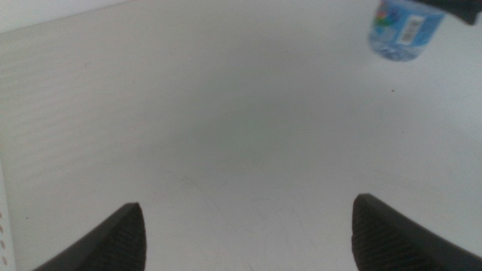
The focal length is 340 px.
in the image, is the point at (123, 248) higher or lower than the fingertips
lower
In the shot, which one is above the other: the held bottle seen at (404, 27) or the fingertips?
the held bottle seen at (404, 27)
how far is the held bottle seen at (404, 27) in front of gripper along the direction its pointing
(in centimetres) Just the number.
28.0
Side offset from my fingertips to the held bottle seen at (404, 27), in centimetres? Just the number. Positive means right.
17.1
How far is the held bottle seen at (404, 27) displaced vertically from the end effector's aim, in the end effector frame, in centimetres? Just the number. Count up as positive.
4.3
